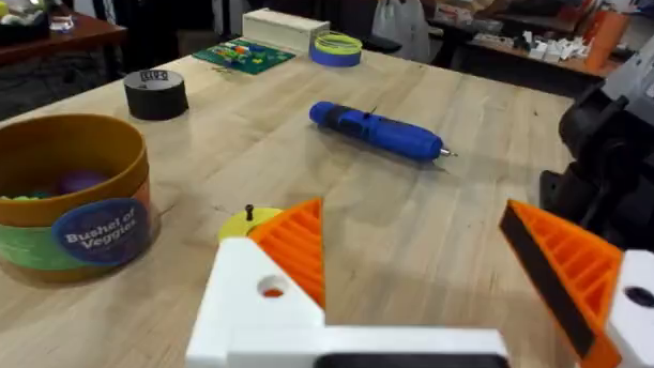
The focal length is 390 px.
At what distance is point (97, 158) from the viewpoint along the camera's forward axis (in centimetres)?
39.8

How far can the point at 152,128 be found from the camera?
0.570 meters

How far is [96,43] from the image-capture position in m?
1.275

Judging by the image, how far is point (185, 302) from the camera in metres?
0.330

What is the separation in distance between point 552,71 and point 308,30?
4.412 feet

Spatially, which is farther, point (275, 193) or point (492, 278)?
point (275, 193)

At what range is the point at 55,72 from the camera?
3303 mm

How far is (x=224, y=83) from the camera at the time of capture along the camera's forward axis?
0.735 metres

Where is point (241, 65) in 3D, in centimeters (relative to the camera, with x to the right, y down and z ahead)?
(-17.8, -24.5, 81.2)

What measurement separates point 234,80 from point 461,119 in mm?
432

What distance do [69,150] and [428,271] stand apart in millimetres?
379

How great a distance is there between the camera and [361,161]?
55.2 cm

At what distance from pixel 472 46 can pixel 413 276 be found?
1641 mm

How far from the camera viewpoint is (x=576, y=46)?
1.657 metres

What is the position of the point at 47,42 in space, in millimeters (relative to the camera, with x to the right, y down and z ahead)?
(-833, -423, 1162)

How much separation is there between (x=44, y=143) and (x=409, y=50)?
1.582m

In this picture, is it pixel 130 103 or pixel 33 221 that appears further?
pixel 130 103

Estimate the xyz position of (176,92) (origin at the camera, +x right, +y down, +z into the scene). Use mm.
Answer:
(-230, -139, 594)

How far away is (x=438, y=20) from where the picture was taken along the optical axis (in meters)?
1.858

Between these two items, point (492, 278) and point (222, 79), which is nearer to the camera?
point (492, 278)

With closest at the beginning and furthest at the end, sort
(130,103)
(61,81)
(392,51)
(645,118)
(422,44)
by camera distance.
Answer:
(645,118) → (130,103) → (392,51) → (422,44) → (61,81)

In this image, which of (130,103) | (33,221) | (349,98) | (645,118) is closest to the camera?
(33,221)

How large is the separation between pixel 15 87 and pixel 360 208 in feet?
11.813
